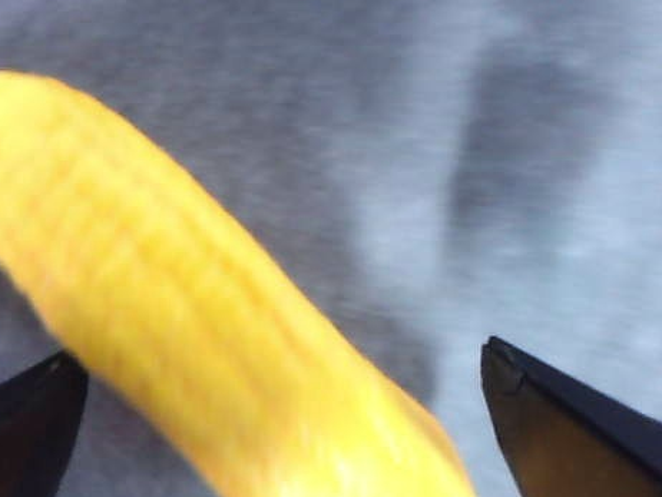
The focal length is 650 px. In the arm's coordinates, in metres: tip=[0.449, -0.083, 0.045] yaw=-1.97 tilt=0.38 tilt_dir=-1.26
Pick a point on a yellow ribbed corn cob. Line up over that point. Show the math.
Yellow ribbed corn cob: pixel (133, 265)
Where the gripper would land: (285, 361)
Error right in the picture ≈ -0.029 m
Error up in the picture ≈ 0.023 m
Picture right, in the arm's axes = (cos(yaw), sin(yaw)) = (cos(-1.97), sin(-1.97)) = (-0.389, -0.921)
Picture up, in the arm's axes = (-sin(yaw), cos(yaw)) = (0.921, -0.389)
Move = error right × picture right + error up × picture up = -0.029 × (-0.389, -0.921) + 0.023 × (0.921, -0.389) = (0.032, 0.018) m
New position = tip + move = (0.449, -0.083) + (0.032, 0.018) = (0.481, -0.065) m
Length of the move = √(0.032² + 0.018²) = 0.037 m
Lined up before the move (within 0.02 m)? 0.037 ≥ 0.02, so no
